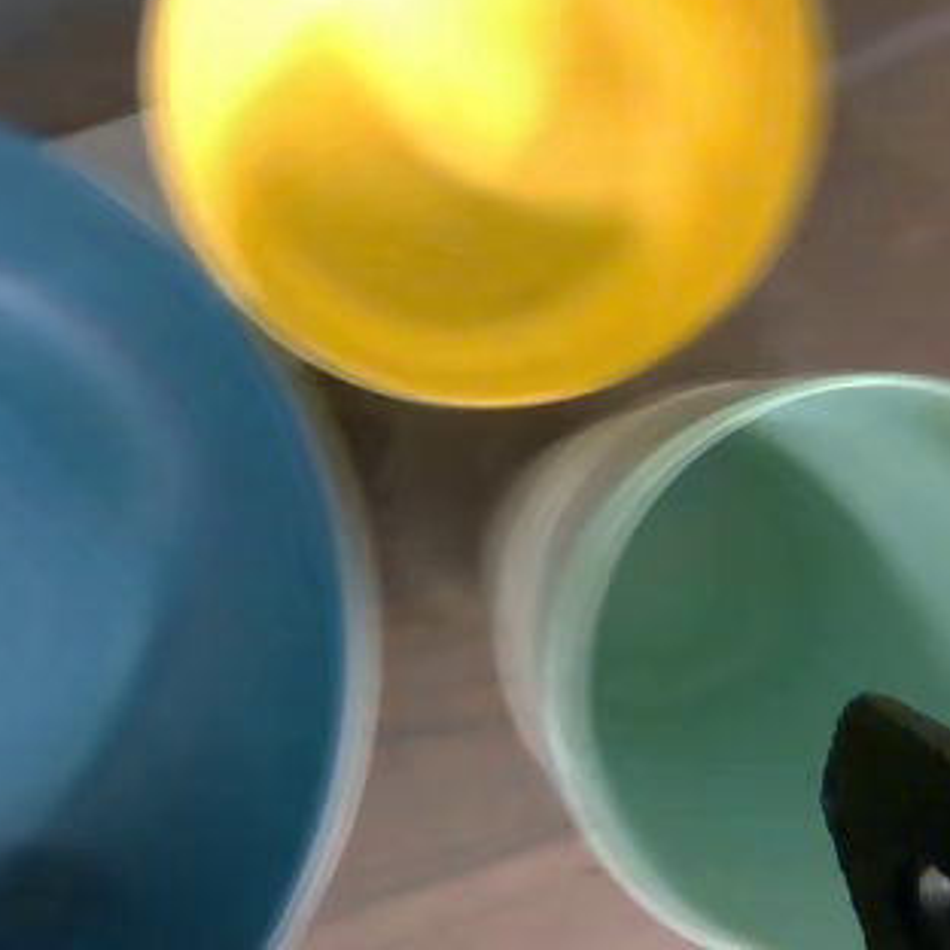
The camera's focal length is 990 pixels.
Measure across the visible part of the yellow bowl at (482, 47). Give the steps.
Actual span ≈ 12.6 cm
Opposite edges: (150, 129), (817, 129)
Span in the image = 817 − 150 = 667 px
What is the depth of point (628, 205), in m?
0.23
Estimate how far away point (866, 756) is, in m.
0.09
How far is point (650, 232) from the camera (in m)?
0.22
